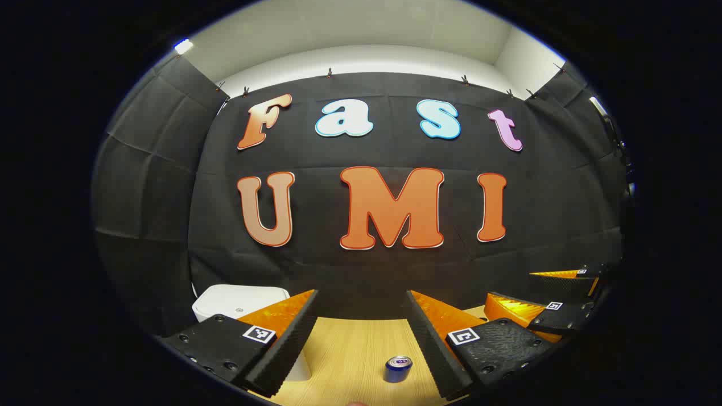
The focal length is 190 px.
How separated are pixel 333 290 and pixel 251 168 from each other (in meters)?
0.32

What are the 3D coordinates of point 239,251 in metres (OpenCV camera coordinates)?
(-0.251, 0.113, 0.304)

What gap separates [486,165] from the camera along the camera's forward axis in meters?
0.30

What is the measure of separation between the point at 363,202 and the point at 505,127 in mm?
424

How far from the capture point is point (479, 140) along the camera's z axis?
310 millimetres

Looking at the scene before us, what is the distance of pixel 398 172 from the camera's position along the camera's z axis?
0.31m

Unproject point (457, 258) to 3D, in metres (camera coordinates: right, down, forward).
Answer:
(0.177, 0.115, 0.286)

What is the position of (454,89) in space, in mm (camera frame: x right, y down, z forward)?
(240, -333, 335)

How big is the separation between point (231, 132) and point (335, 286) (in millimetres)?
462

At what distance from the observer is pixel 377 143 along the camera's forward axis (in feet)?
1.04

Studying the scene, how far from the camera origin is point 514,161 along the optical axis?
0.997 ft

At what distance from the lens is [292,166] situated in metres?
0.32

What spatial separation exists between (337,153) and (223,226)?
0.980 feet

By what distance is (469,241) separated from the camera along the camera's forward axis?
0.29 metres

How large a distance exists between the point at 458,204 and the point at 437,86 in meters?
0.34

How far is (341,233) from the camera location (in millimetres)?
301

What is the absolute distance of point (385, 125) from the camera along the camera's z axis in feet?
1.06

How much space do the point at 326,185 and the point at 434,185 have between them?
0.622ft
